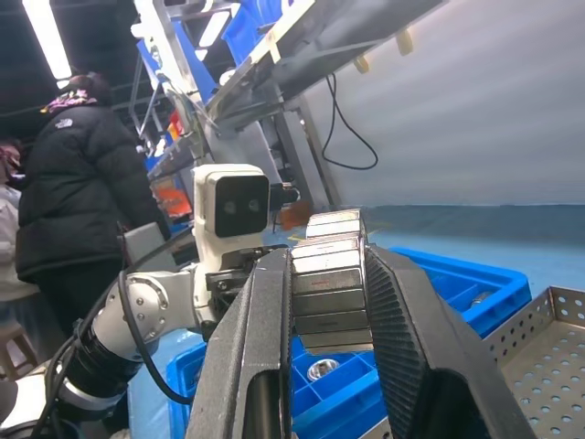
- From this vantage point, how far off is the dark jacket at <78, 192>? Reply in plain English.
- From where the picture was taken, the dark jacket at <78, 192> is about 103.0 centimetres away.
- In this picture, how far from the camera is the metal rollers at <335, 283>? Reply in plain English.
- The depth of the metal rollers at <335, 283> is 9.6 centimetres.
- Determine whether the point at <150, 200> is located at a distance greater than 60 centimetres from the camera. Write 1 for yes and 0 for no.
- 1
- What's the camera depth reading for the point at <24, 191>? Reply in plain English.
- Along the camera's viewing axis, the point at <24, 191> is 105.9 centimetres out.
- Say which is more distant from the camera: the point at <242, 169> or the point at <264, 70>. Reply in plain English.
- Between the point at <242, 169> and the point at <264, 70>, the one lying at greater depth is the point at <264, 70>.
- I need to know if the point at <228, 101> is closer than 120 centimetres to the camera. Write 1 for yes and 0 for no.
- 1
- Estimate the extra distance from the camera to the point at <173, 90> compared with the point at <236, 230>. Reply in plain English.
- Seen from the camera, the point at <173, 90> lies further off than the point at <236, 230> by about 73.9 centimetres.
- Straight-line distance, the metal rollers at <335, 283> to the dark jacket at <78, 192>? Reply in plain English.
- The distance from the metal rollers at <335, 283> to the dark jacket at <78, 192> is 112.6 centimetres.
